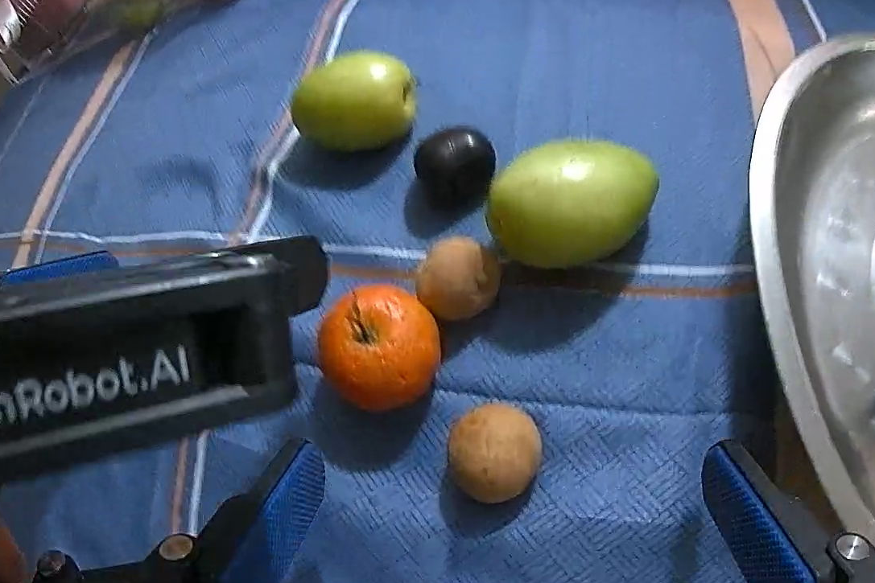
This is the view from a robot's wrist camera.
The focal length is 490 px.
[request] Real dimensions only: which is smaller, the orange near (380, 341) or the small brown fruit near (496, 446)?
[reply] small brown fruit
[request] Which vertical direction in the frame gets the orange near (380, 341) over to the small brown fruit near (496, 446)?
[reply] down
